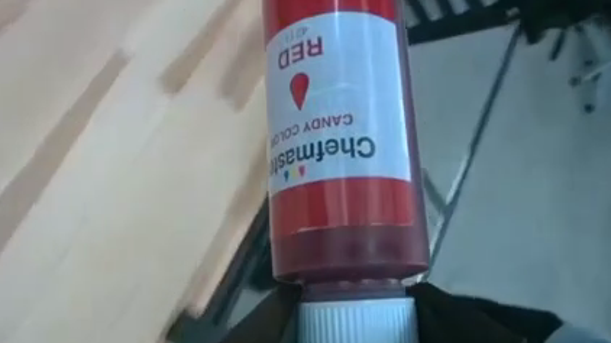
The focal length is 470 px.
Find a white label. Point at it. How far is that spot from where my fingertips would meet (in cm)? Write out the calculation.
Where the fingertips would meet: pixel (359, 307), depth ~ 11.0 cm
White label: pixel (336, 110), depth ~ 9.8 cm
Forward = object depth - fingertip depth = 9.8 - 11.0 = -1.2 cm
Right of the fingertips ~ -0.6 cm
Down from the fingertips ~ -4.3 cm
Total distance = sqrt(forward**2 + right**2 + down**2) = sqrt((-1.2)**2 + (-0.6)**2 + (-4.3)**2) = 4.5 cm
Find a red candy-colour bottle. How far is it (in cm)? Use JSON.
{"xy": [349, 242], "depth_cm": 9.2}
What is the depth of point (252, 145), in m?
0.352
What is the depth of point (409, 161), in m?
0.101
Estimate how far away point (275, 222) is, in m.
0.102
